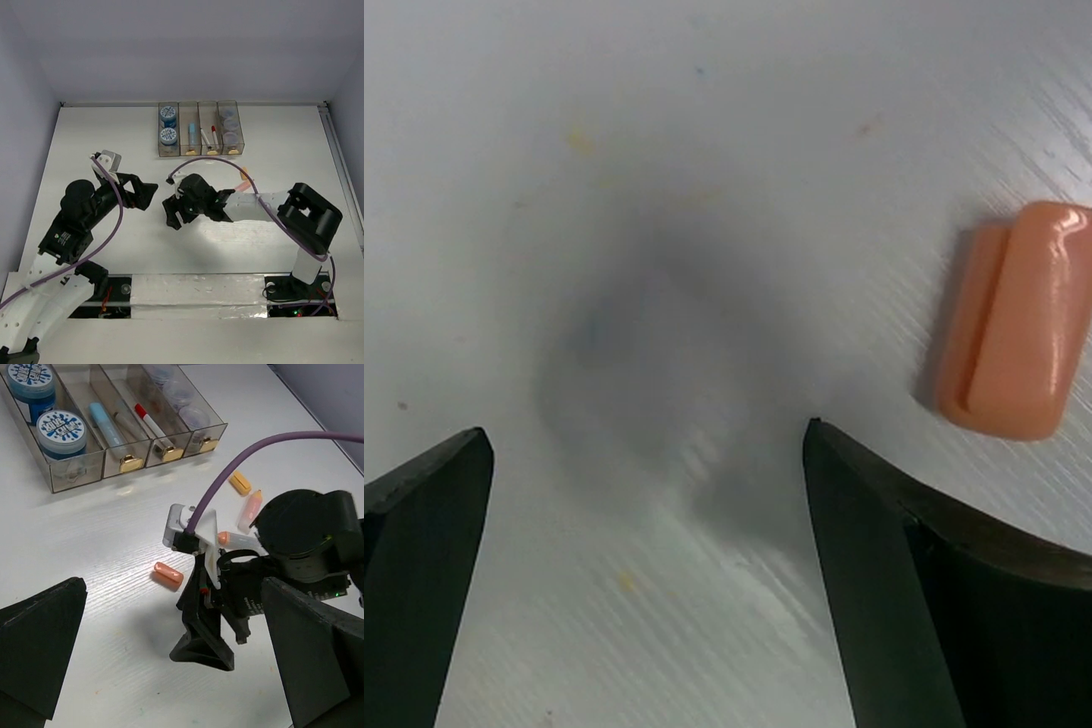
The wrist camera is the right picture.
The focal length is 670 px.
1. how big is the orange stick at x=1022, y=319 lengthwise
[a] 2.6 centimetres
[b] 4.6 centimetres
b
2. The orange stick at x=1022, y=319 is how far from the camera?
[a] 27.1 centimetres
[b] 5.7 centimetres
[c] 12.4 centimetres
c
